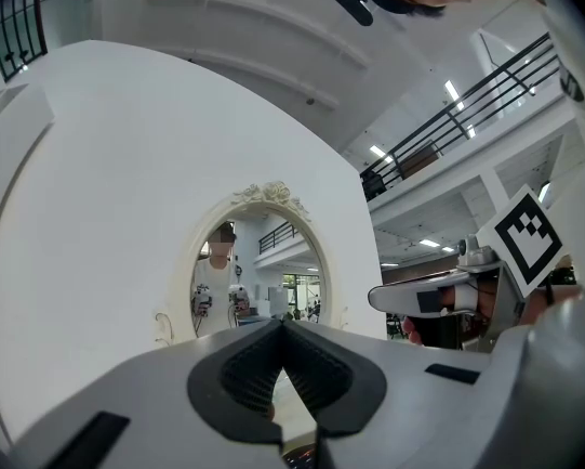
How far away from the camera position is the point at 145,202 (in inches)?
13.84

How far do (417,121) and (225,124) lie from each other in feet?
18.539

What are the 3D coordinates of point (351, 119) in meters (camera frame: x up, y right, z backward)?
(3.235, 1.693, -3.952)

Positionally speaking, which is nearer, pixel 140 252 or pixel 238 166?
pixel 140 252

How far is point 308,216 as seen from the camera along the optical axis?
2.055 feet

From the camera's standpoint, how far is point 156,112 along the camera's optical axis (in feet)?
1.473

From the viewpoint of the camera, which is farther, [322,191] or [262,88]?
[262,88]

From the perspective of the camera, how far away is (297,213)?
60.4 cm

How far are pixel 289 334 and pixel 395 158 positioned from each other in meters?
3.706

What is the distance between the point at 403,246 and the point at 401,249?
33.5cm

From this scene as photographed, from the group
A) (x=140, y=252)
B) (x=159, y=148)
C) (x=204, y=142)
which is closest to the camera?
(x=140, y=252)

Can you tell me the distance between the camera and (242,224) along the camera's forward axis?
519 millimetres

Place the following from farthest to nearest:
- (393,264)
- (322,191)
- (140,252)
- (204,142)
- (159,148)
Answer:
(393,264)
(322,191)
(204,142)
(159,148)
(140,252)

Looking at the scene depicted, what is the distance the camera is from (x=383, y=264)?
5.911 m

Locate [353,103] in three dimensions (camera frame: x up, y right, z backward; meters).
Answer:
(3.508, 1.644, -3.588)

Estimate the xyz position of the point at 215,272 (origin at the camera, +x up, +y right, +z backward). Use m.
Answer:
(-0.107, -0.217, -0.427)

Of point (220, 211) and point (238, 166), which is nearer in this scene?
point (220, 211)

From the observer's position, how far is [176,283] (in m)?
0.337

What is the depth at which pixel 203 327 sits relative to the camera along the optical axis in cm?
35.3

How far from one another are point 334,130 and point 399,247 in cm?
406.0

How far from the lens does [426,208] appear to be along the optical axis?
2464 millimetres

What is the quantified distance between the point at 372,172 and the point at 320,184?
10.877 feet

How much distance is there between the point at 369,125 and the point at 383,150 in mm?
1129
